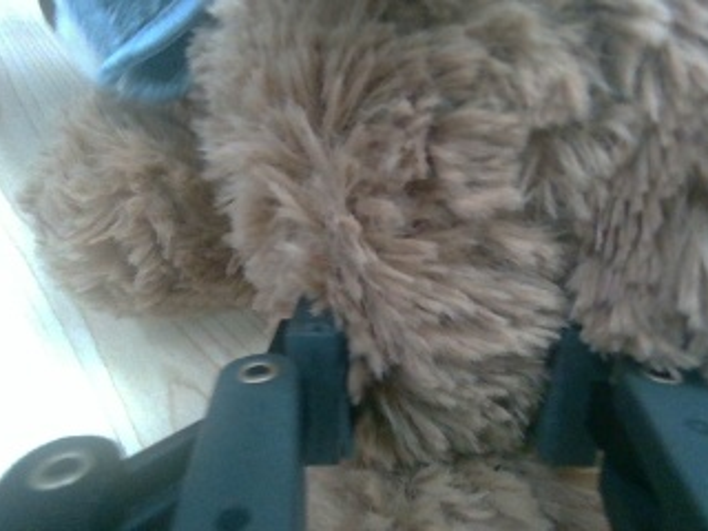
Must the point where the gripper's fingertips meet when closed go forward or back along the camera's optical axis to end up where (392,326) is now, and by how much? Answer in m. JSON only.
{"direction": "back", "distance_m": 0.036}

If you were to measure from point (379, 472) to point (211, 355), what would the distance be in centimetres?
5.4

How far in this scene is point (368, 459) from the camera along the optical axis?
8.3 cm

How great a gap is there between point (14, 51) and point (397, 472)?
0.248 metres

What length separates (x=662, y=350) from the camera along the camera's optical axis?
0.066 metres

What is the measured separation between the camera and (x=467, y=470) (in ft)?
0.265

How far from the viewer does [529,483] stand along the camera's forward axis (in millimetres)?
80

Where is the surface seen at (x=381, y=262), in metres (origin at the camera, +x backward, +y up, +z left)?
(-0.075, 0.001, -0.004)

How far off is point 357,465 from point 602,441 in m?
0.040

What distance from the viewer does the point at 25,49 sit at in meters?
0.224

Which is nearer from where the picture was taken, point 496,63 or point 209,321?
point 496,63

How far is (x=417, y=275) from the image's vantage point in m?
0.074

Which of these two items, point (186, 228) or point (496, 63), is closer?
point (496, 63)

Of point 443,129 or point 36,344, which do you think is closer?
point 443,129

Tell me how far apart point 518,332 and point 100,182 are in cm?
9.2

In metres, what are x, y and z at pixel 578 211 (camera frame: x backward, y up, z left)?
(-0.068, 0.008, -0.033)

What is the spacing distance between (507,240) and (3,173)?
0.590 feet

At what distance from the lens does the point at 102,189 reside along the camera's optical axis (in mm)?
108

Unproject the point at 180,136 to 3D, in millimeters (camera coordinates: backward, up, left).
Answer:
(-107, 28, 37)

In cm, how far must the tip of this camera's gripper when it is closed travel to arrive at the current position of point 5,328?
11.3

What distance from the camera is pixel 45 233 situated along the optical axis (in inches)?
4.54

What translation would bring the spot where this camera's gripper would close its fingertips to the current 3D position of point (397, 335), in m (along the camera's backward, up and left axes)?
(0.036, -0.005, 0.010)

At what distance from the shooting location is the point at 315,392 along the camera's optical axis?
7.5 cm

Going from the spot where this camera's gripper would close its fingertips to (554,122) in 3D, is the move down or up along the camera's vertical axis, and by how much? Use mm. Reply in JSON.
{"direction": "up", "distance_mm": 27}

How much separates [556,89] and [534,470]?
62mm
